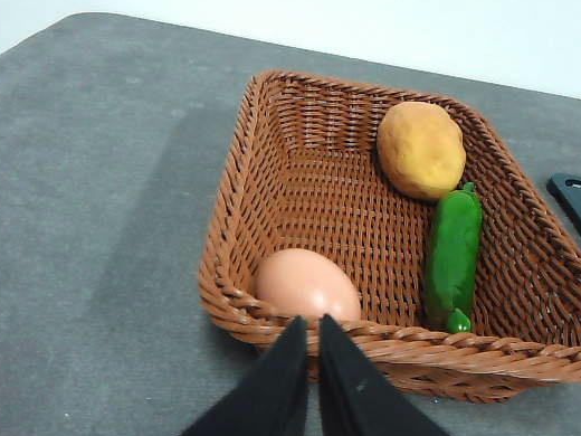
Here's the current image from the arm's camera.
Estimate the camera's range to the orange-yellow round fruit.
=> Around 0.362 m.
Depth of the brown wicker basket at (x=284, y=163) from the viewer?
=> Somewhere near 0.403 m.
Give a pixel on a green cucumber, and its distance along the optical axis in m.
=> (x=453, y=256), 0.296 m
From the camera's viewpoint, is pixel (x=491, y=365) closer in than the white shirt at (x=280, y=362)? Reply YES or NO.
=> I don't see any white shirt in this image.
Find a pale egg. Give the pixel, then the depth in m.
=> (x=305, y=285), 0.238 m
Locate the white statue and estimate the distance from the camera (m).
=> I can't find the white statue in this picture.
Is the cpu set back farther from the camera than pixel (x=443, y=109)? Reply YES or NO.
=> I can't see the cpu here.
does pixel (x=294, y=192) sit further than 0.9 m away from the lens
Reply YES or NO.
=> NO.
